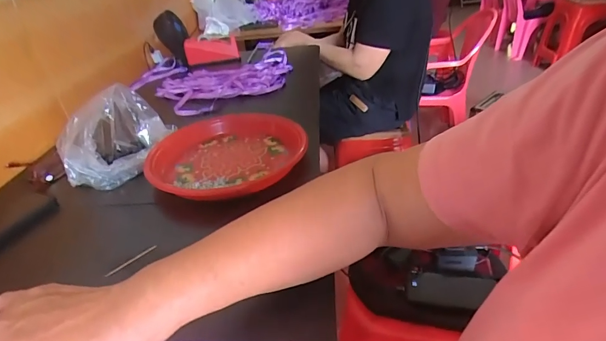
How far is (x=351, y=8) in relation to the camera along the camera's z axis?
4.584 feet

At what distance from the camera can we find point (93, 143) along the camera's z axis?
0.539 m

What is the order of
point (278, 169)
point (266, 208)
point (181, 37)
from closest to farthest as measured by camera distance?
point (266, 208) < point (278, 169) < point (181, 37)

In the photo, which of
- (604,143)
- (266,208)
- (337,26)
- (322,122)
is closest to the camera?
(604,143)

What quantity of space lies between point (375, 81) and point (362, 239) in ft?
2.913

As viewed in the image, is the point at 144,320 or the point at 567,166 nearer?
the point at 567,166

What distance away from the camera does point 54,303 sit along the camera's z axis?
0.248m

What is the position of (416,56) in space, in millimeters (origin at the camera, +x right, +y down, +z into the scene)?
(356, -356, 1177)

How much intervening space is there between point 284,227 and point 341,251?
2.38 inches

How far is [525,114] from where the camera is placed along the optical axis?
23.4cm

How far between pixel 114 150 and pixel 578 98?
2.023ft

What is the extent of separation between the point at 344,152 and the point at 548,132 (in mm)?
1066

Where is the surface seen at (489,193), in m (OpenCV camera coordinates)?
(0.124, 0.015, 0.250)

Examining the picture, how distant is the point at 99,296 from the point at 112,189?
13.07 inches

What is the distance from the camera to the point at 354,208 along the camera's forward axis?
1.045 feet

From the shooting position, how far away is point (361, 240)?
33.7cm

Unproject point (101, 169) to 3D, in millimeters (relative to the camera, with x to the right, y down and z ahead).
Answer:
(-280, -2, 521)

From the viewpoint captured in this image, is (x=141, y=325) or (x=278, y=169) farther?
(x=278, y=169)

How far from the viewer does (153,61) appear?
3.727ft

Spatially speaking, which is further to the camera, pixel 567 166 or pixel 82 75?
pixel 82 75

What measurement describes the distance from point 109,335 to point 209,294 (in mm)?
67

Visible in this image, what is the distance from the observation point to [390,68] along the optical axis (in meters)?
1.131

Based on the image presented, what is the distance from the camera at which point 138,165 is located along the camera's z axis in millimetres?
563
